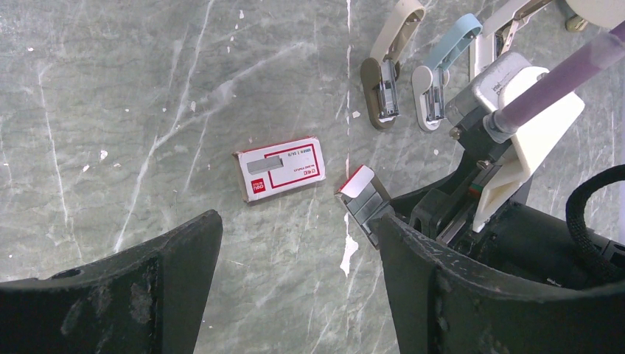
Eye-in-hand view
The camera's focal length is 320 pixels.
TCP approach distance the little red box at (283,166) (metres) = 0.085
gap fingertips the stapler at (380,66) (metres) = 0.190
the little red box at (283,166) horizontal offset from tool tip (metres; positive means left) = 0.017
